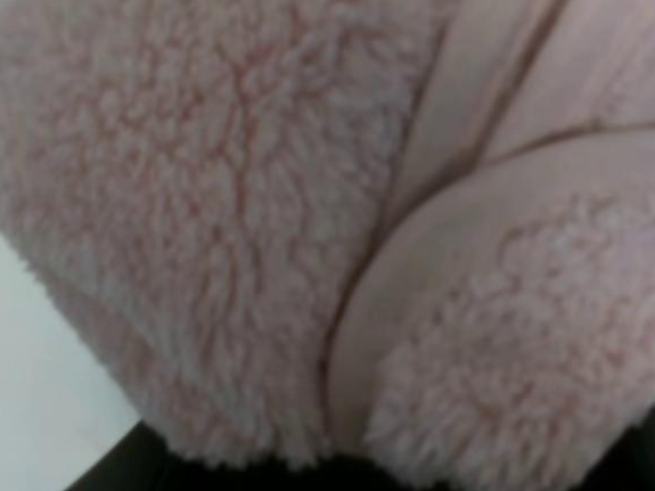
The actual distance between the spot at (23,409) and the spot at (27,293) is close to 4 cm.
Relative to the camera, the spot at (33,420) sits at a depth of 22 cm.
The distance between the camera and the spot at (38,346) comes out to 22 cm.
